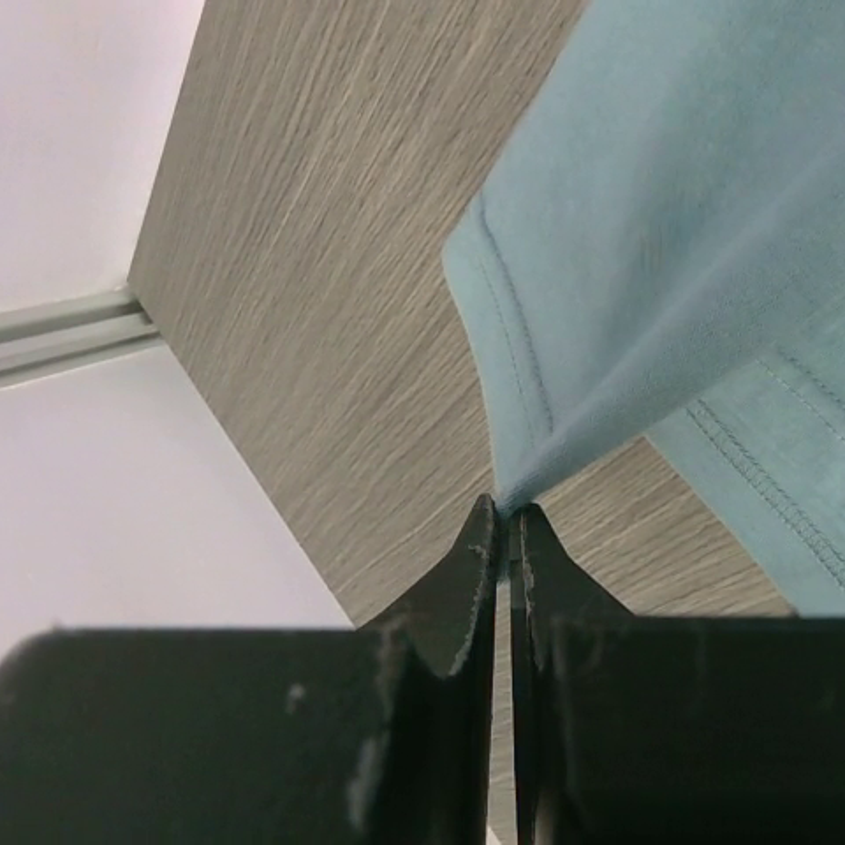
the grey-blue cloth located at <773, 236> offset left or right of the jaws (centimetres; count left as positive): -6.4
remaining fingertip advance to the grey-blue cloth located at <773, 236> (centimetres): 6.1
